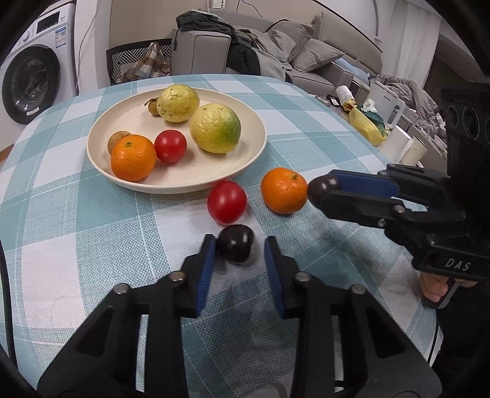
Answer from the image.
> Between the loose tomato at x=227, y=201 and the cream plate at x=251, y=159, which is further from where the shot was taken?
I think the cream plate.
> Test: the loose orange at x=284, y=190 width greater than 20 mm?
Yes
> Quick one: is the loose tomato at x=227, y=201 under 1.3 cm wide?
No
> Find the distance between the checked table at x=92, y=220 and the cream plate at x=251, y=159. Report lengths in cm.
approx 14.4 cm
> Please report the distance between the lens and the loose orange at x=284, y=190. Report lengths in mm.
The loose orange at x=284, y=190 sits about 140 mm away.
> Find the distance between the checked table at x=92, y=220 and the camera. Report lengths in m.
I'd estimate 0.118 m.
